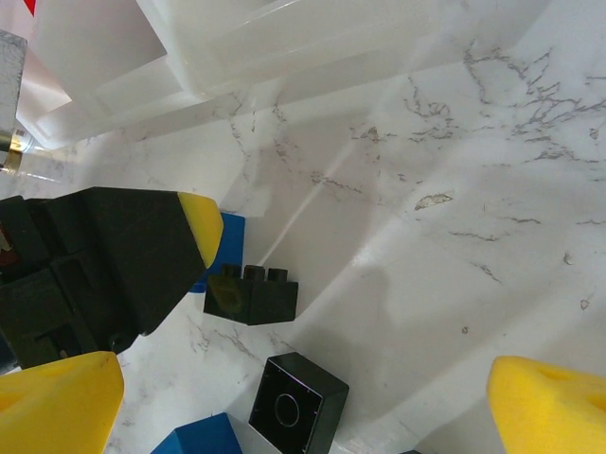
Let me know the depth of pixel 143,145. Measure in millimeters. Number only.
Answer: 294
what depth is pixel 406,419 at
Measure in millimeters. Number only.
Answer: 143
Tell me how far into the scene pixel 351,217 sits, measured from the camera. Measure in millimeters. Number only.
Answer: 169
Which is the far one, pixel 555,298 or pixel 108,34?
Answer: pixel 108,34
How far back from the lens is pixel 451,383, in millimeters? Number only.
Answer: 135
Please report the distance between the lens and pixel 248,132. Measure in millimeters. Number only.
Answer: 219
For the log: distance between pixel 351,217 and pixel 451,383, in millimeters? Number only.
Answer: 77
